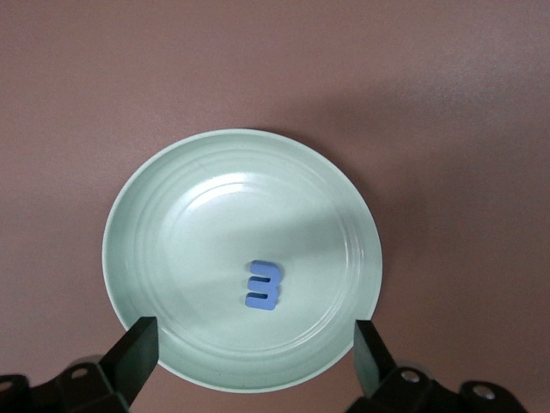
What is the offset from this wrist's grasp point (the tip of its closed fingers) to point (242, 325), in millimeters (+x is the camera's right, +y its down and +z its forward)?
(-18, 31, 105)

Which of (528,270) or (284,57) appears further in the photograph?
(528,270)

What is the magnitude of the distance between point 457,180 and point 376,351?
0.172m

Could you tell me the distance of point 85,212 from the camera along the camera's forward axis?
0.853ft

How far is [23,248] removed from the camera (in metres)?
0.268

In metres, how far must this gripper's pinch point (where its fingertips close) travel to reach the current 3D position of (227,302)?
0.107

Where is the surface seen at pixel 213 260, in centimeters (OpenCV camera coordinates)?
(-5.0, 3.9, 26.0)

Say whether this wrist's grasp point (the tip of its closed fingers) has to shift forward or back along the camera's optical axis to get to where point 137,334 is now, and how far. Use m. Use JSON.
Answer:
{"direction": "back", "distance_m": 0.033}

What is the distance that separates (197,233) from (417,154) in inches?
6.85

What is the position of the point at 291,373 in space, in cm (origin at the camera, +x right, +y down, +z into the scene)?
(1.1, 12.8, 25.9)

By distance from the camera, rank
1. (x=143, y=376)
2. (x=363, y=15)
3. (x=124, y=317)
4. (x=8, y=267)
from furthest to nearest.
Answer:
(x=8, y=267), (x=124, y=317), (x=363, y=15), (x=143, y=376)

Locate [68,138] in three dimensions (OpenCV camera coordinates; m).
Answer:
(-0.158, -0.054, 0.249)

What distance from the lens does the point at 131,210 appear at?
0.787 feet

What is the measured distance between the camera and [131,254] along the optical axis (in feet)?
0.823

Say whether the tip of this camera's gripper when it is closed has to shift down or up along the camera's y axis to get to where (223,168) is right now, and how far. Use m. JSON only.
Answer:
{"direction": "up", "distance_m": 0.093}

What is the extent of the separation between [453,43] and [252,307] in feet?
0.788

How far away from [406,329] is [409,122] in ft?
0.535

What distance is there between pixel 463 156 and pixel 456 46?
0.075 meters

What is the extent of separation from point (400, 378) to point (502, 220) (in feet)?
0.654

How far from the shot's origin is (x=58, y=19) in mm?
231

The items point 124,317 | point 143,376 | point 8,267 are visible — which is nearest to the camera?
point 143,376

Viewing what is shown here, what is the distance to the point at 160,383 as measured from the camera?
0.952 feet

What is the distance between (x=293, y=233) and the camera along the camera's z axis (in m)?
0.253

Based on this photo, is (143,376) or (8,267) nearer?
(143,376)

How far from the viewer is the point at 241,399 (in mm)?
290

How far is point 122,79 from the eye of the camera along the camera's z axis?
238 millimetres

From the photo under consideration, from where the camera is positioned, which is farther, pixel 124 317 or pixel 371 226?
pixel 124 317
